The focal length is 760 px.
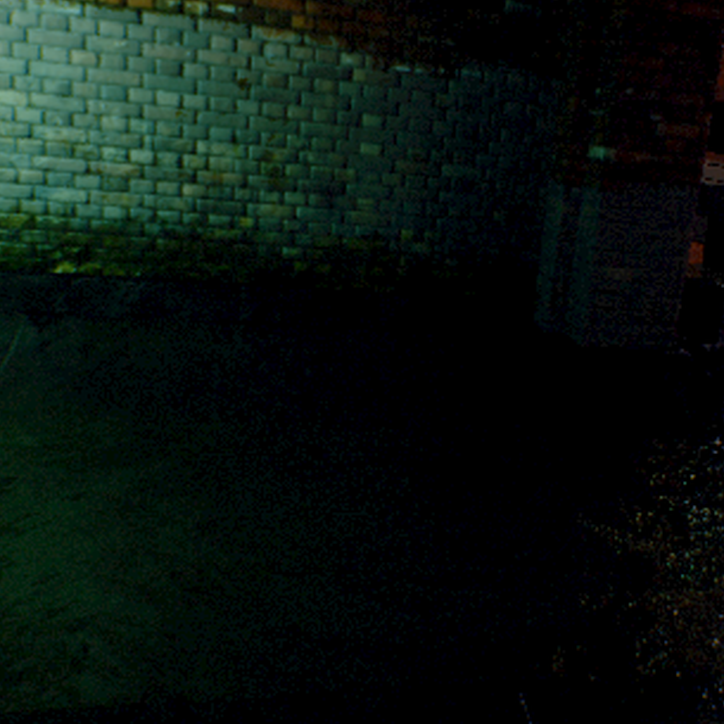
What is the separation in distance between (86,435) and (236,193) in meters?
1.78

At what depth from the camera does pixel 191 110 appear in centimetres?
496

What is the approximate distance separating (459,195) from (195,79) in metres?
1.81

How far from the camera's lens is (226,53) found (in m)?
4.84

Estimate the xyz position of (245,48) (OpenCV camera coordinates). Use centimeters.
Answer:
(-68, -198, 483)

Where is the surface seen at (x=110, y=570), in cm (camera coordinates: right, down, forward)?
(-97, 83, 344)

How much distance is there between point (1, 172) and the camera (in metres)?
5.08

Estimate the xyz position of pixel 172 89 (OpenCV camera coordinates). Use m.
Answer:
(-1.13, -1.72, 4.92)

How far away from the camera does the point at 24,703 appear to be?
9.04ft

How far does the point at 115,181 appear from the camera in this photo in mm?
5106

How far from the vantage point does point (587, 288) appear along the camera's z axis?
184 inches

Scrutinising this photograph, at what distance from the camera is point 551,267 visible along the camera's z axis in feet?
16.2

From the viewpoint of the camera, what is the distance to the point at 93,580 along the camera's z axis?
3.38 meters

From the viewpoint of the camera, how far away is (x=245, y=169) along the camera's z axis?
5.09 m
